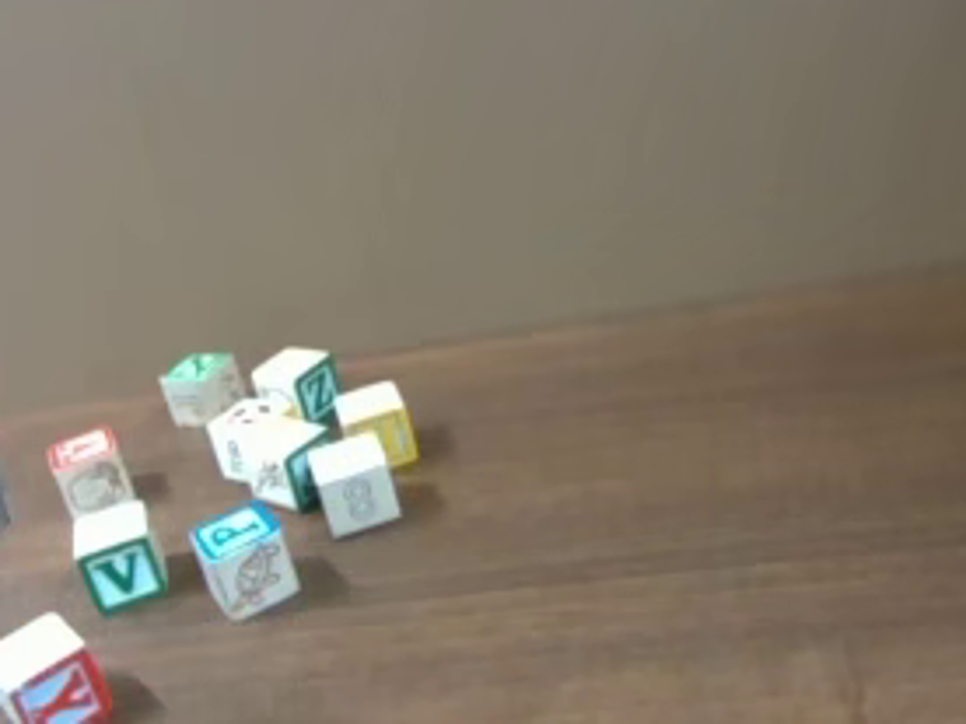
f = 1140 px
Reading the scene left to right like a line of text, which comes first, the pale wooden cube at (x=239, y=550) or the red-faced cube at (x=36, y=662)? the red-faced cube
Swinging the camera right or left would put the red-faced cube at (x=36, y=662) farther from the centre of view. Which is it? right
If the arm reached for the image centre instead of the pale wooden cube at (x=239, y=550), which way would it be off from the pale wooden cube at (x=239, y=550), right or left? right
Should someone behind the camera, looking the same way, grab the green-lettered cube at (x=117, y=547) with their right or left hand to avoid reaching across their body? left
